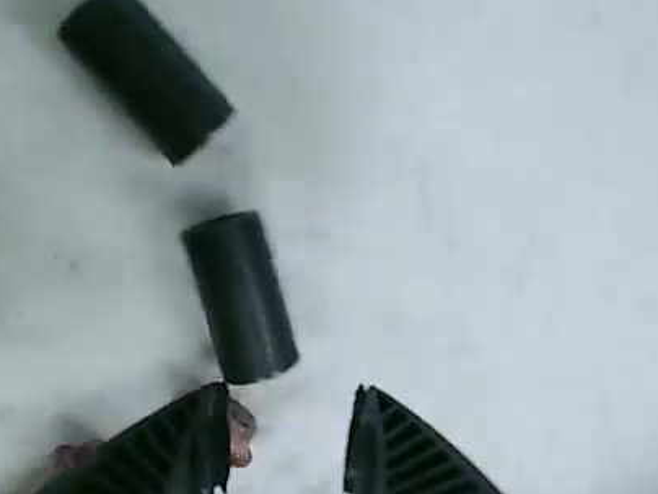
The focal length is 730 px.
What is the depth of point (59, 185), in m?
0.156
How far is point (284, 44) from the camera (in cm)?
16.0
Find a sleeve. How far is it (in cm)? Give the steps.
Pixel: (238, 297)
Endpoints: (219, 217), (265, 379)
Size in the image = sqrt((265 - 219)^2 + (379 - 217)^2) = 168 px
Physical size ≈ 3.5 cm
Depth = focal length * physical size / size in the image = 730 * 3.5 / 168 = 15.2 cm
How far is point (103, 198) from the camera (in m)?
0.158
